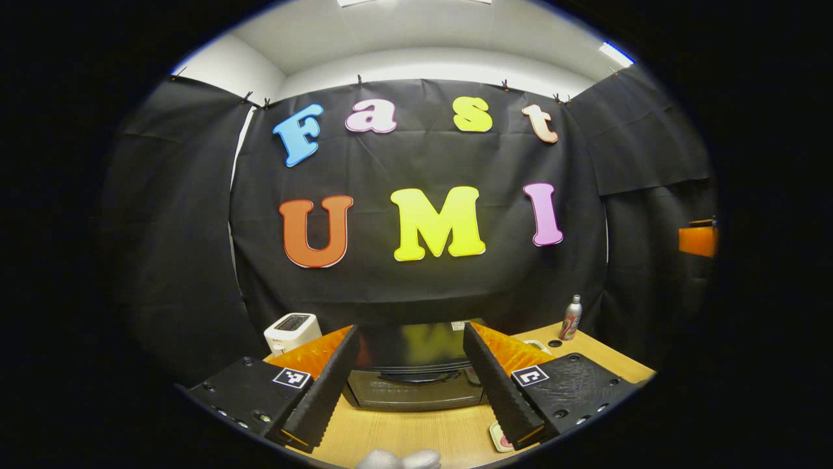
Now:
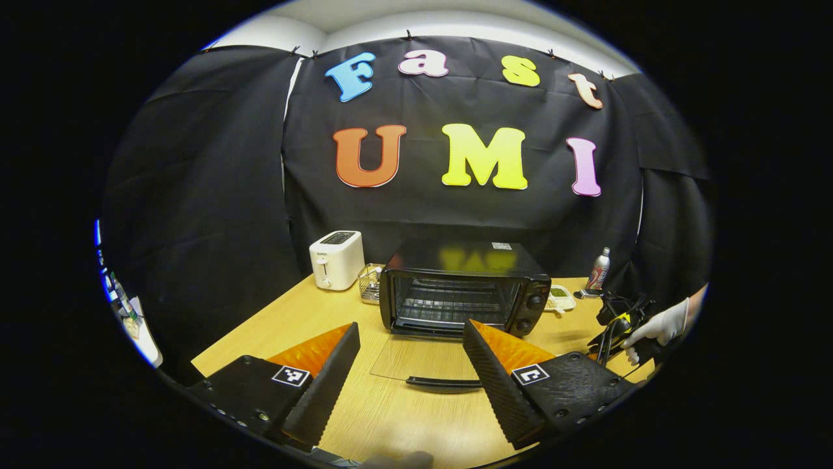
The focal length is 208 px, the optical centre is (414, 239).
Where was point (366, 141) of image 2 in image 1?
[312, 215]
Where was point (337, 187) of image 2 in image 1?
[287, 266]
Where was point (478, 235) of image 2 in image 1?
[438, 309]
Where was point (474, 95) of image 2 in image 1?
[424, 152]
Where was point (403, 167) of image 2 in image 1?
[352, 244]
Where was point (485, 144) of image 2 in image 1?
[437, 210]
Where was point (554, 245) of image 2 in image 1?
[522, 302]
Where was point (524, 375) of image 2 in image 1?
on the gripper
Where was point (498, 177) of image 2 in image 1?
[454, 245]
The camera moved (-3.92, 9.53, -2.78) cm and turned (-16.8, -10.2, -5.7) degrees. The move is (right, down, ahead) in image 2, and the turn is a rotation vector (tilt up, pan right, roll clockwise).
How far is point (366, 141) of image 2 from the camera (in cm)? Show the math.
Same point in image 1: (312, 215)
Lens distortion: too large to triangulate
Depth by eye ≈ 71.3 cm
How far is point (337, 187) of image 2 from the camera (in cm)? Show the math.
Same point in image 1: (287, 266)
Lens distortion: too large to triangulate
Depth by eye ≈ 76.6 cm
